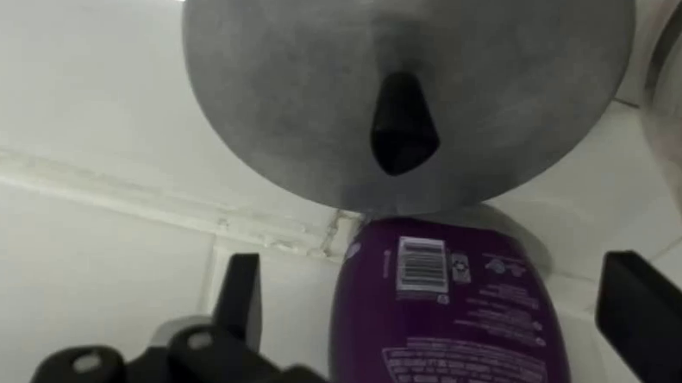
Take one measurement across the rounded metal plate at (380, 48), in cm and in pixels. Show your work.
Actual span ≈ 15.2 cm
Edges: (184, 48), (628, 48)
Apparent span = 628 − 184 = 444 px
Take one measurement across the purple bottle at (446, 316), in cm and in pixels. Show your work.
Actual span ≈ 9.8 cm
Edges: (331, 324), (552, 309)
Apparent span = √((552 − 331)² + (324 − 309)²) = 222 px
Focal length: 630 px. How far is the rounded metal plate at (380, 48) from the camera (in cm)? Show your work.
Depth = focal length × actual span ÷ apparent span = 630 × 15.2 ÷ 444 = 21.6 cm
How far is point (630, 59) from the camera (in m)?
0.22
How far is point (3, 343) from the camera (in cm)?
26.6
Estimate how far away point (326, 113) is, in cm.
24.1
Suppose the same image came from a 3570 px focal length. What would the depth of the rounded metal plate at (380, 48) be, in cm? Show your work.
Depth = focal length × actual span ÷ apparent span = 3570 × 15.2 ÷ 444 = 122.2 cm
